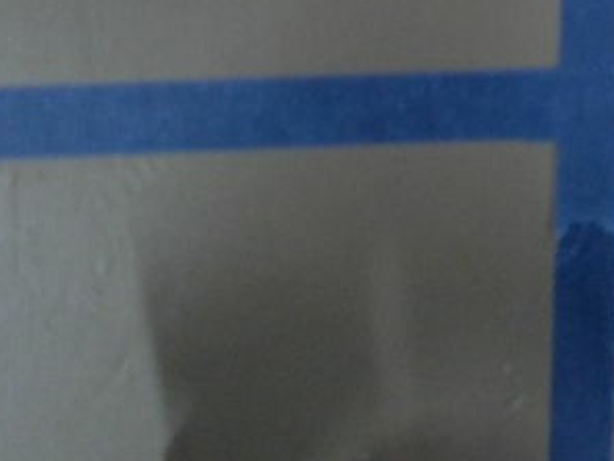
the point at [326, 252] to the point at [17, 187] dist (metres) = 0.043
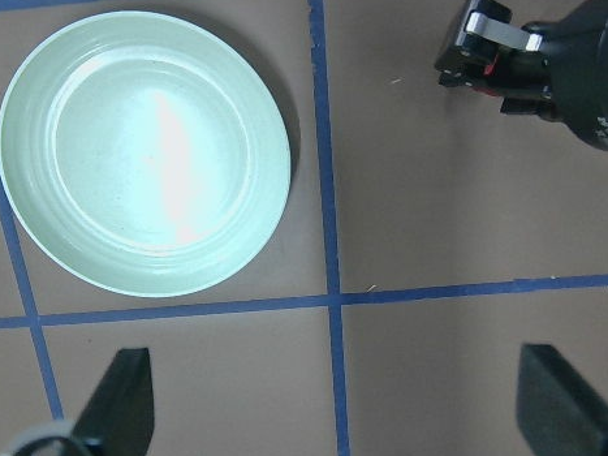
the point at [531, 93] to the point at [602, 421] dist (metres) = 0.223
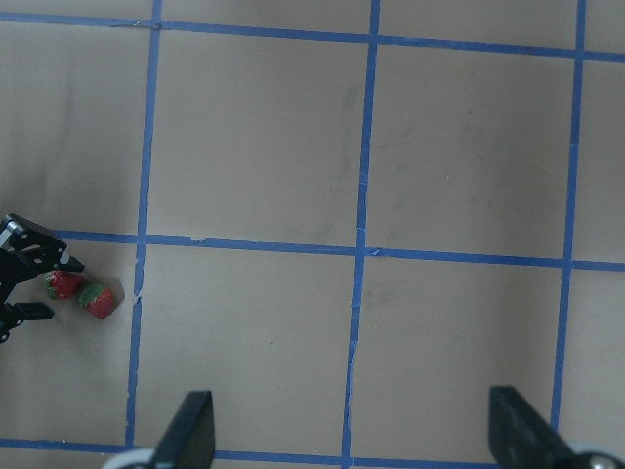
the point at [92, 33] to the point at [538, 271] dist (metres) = 0.567
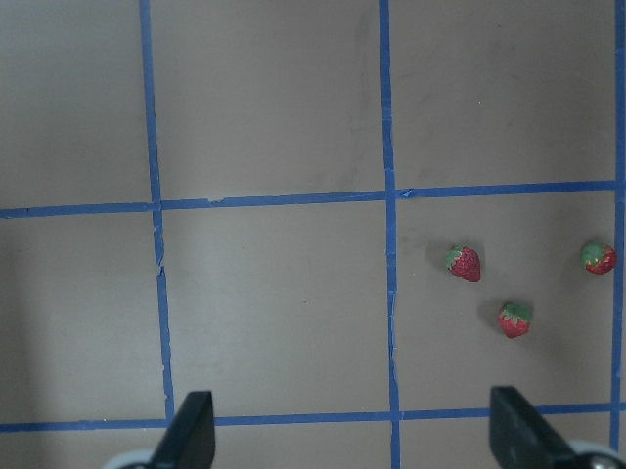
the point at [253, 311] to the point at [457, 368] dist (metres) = 0.224
